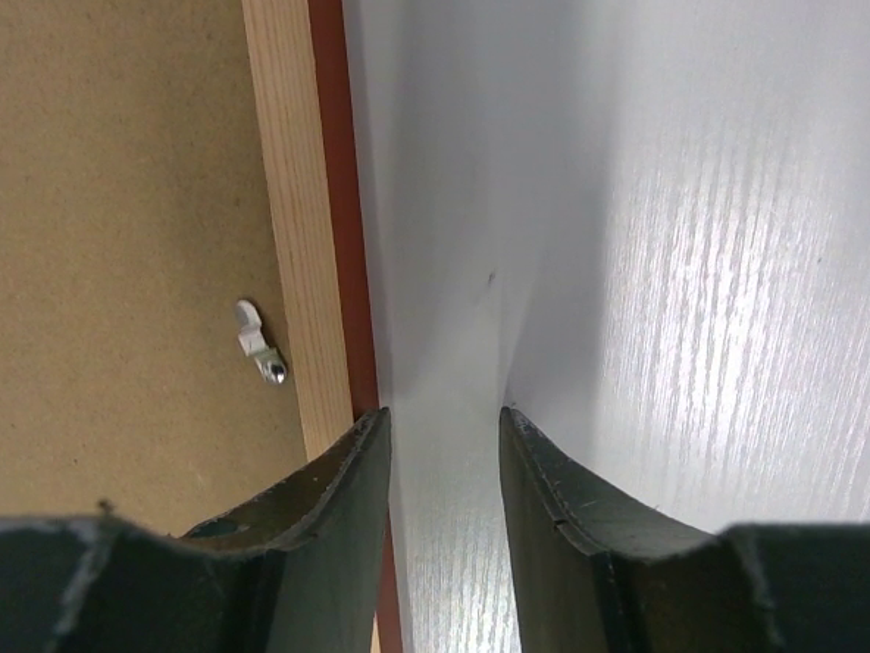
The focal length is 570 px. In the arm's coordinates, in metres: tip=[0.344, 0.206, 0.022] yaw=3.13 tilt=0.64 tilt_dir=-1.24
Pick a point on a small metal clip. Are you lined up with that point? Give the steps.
Small metal clip: pixel (266, 356)
Where the gripper would land if lowered vertically: (455, 404)
Error right in the image ≈ -0.061 m
Error up in the image ≈ 0.010 m
Image right, in the arm's axes = (cos(yaw), sin(yaw)) = (cos(3.13), sin(3.13)) = (-1.000, 0.012)
Image up, in the arm's axes = (-sin(yaw), cos(yaw)) = (-0.012, -1.000)
Move = error right * image right + error up * image up = -0.061 * (-1.000, 0.012) + 0.010 * (-0.012, -1.000) = (0.061, -0.011) m
Target = tip + move = (0.344, 0.206) + (0.061, -0.011) = (0.405, 0.195) m
Length of the move = sqrt(0.061^2 + (-0.011)^2) = 0.062 m
Lined up (within 0.02 m)? 0.062 >= 0.02, so no
